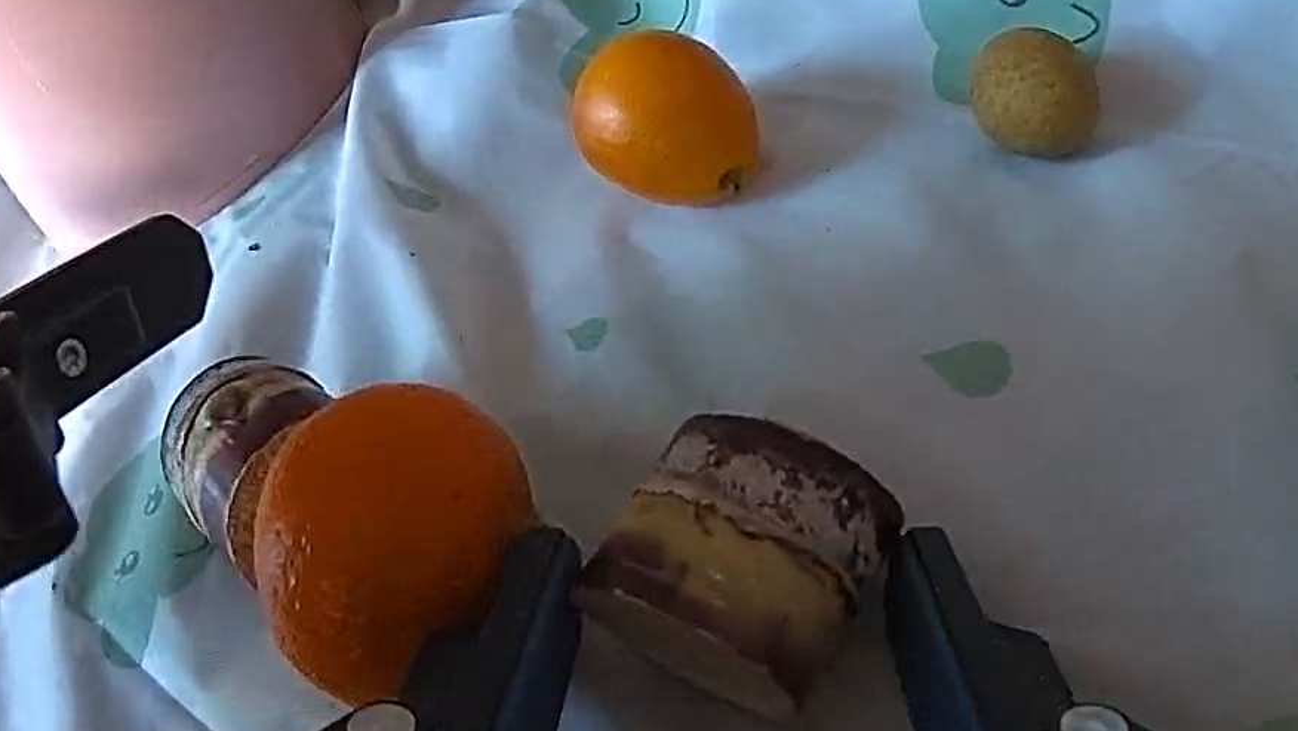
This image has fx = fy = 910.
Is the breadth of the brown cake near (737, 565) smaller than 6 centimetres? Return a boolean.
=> true
